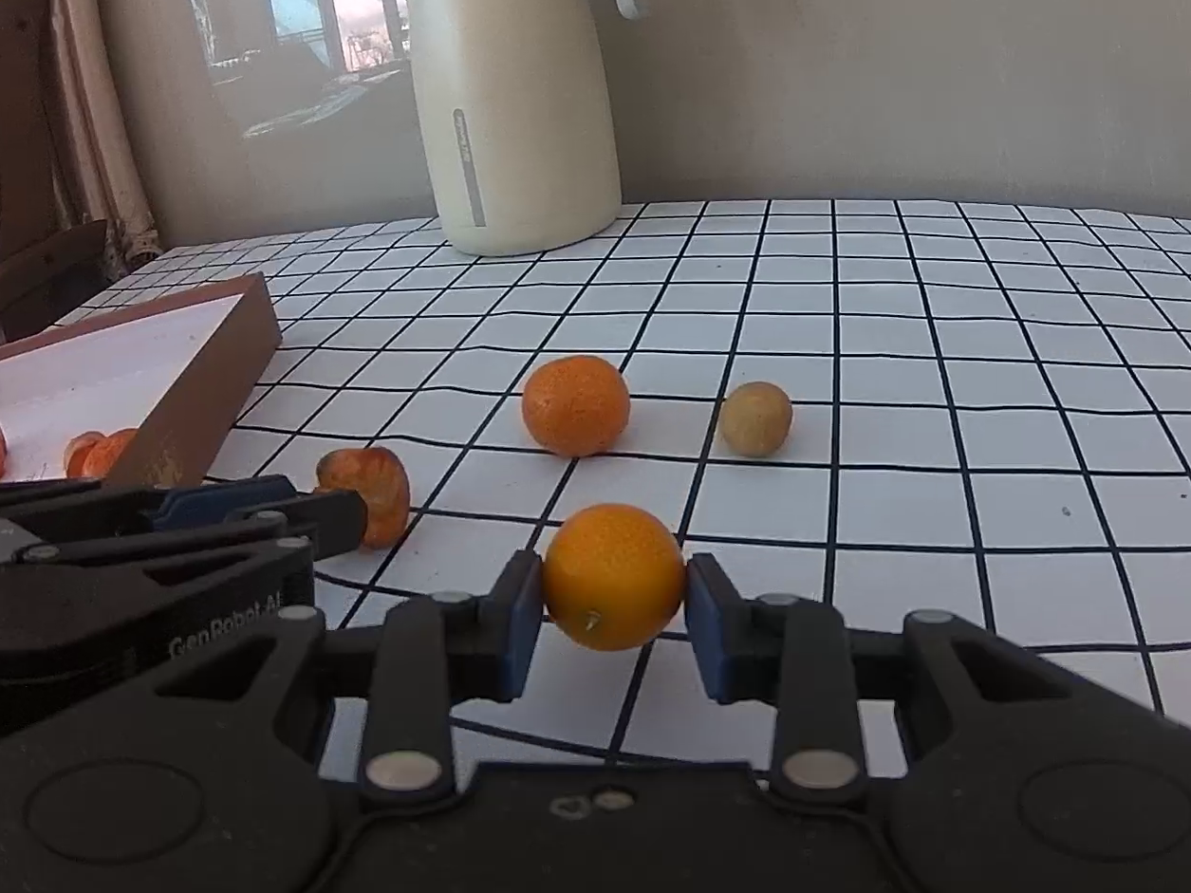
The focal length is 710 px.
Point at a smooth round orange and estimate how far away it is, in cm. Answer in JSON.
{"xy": [615, 575], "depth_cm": 13.3}
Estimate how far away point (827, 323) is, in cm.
33.1
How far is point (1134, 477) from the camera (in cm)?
20.4
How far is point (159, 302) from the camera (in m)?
0.38
